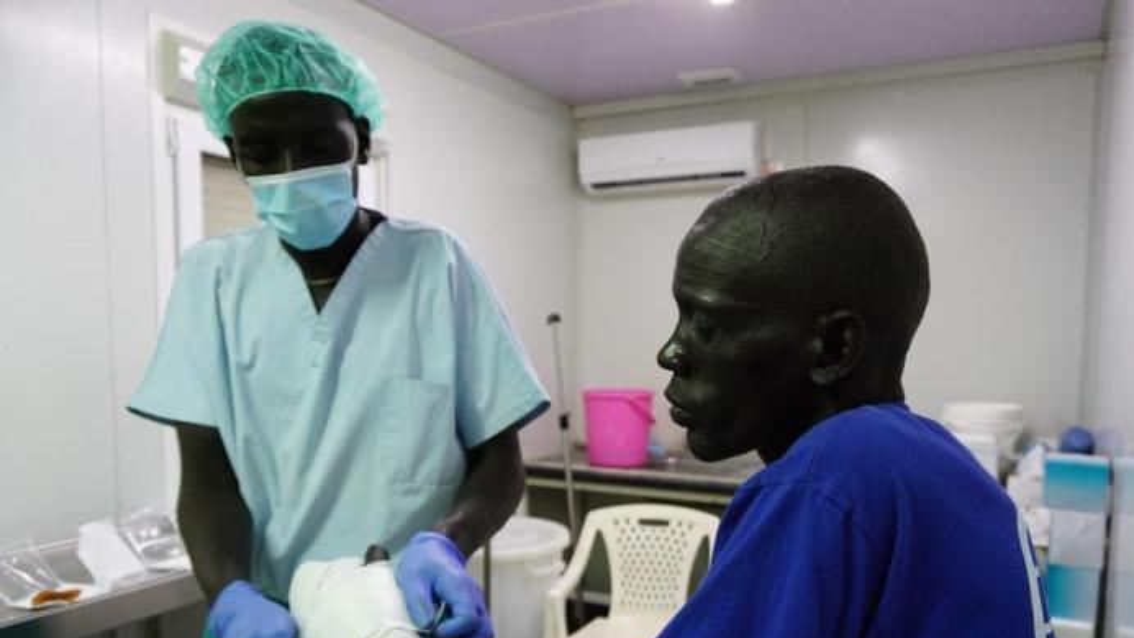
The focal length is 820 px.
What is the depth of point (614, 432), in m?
3.199
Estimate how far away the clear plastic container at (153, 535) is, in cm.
181.1
